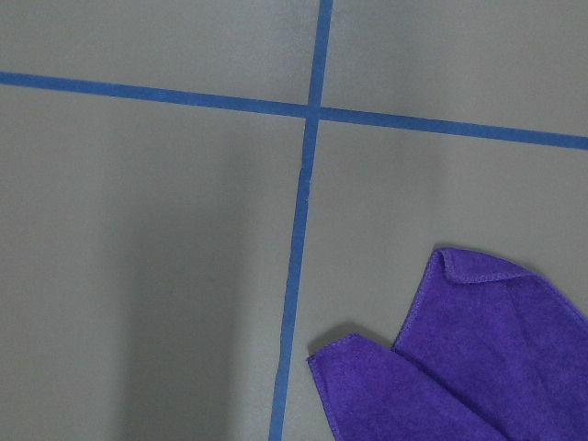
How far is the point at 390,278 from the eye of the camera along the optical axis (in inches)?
13.18

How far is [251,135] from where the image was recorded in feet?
1.096

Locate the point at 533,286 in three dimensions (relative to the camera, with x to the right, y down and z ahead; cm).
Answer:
(18.5, 5.2, 32.7)

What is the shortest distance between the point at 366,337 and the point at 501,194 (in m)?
0.155

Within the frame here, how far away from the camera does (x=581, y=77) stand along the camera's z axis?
334 mm

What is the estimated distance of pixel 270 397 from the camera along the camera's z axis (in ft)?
1.095

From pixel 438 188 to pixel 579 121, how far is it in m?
0.124

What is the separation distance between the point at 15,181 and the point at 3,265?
0.219 ft

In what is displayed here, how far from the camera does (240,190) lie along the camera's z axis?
33.4cm

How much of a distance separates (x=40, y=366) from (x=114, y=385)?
6.0cm

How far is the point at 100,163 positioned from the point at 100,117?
1.46 inches

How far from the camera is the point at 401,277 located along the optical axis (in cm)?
33.5

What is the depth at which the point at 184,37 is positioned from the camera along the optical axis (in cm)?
33.5

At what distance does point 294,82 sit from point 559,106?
0.692 ft

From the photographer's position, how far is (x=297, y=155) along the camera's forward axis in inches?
13.15

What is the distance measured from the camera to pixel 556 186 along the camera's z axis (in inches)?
13.17

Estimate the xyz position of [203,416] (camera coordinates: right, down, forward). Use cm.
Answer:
(-7.1, 15.6, 33.4)

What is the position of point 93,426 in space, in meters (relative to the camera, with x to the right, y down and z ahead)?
(-0.159, 0.164, 0.333)
